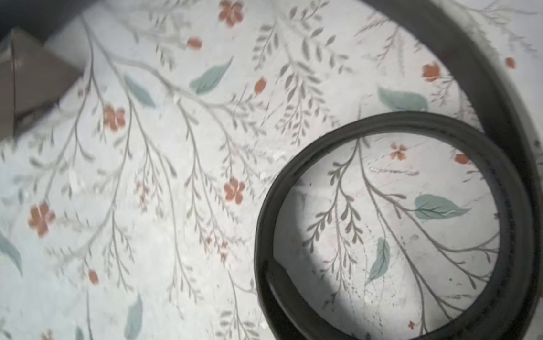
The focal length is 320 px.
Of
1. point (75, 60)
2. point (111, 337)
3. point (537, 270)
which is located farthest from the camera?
point (75, 60)

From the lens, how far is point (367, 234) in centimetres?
18.5

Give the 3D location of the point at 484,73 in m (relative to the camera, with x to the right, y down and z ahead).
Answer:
(0.129, -0.055, 0.176)

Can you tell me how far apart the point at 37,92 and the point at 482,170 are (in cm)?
27.2

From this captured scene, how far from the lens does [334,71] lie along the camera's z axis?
19.9 centimetres

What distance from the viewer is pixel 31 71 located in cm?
22.0

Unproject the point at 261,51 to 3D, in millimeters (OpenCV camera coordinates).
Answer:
(-4, -69, 211)

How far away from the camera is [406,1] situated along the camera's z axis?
192 mm

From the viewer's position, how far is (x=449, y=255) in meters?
0.17

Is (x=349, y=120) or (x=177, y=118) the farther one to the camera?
(x=177, y=118)

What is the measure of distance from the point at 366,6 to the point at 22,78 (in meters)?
0.21

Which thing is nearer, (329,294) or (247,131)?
(329,294)

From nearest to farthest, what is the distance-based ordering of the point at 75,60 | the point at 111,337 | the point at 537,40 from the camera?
1. the point at 537,40
2. the point at 111,337
3. the point at 75,60

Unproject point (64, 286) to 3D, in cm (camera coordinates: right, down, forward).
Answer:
(-12.3, 6.8, 22.3)

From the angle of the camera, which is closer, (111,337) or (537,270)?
(537,270)

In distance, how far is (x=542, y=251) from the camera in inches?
6.02

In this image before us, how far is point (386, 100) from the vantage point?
0.19 metres

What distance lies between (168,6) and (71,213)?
13.6 cm

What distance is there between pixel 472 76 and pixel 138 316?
0.24m

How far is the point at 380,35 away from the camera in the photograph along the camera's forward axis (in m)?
0.20

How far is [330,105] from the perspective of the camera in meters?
0.20

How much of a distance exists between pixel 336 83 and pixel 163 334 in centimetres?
17.8

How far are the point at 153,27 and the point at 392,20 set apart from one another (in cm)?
15.2
